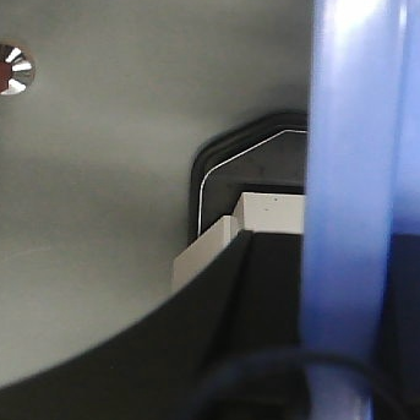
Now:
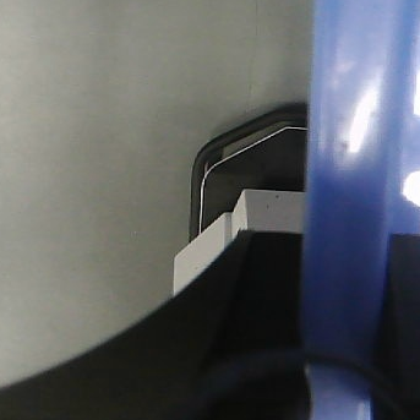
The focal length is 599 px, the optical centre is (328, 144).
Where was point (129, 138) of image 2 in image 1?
[128, 141]
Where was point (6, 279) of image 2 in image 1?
[3, 285]
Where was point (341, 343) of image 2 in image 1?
moved
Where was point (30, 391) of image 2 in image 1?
on the gripper
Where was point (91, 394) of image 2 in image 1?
on the gripper
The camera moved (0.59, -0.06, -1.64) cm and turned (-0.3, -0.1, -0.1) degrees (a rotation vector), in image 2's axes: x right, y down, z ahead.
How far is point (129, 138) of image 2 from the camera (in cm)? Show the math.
Same point in image 1: (128, 141)
Lens distortion: small
Without the rotation = (128, 141) rotated by (0.3, 0.1, 0.1) degrees = (129, 138)
Parallax in x = 129 − 129 = 0 px, too small to triangulate
Depth by eye ≈ 96.7 cm
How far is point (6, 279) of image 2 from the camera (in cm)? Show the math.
Same point in image 1: (3, 285)
Lens distortion: small
Without the rotation = (3, 285) rotated by (0.3, 0.1, 0.1) degrees = (5, 281)
Parallax in y = 281 − 279 = 2 px, too small to triangulate
Depth by eye ≈ 103.0 cm
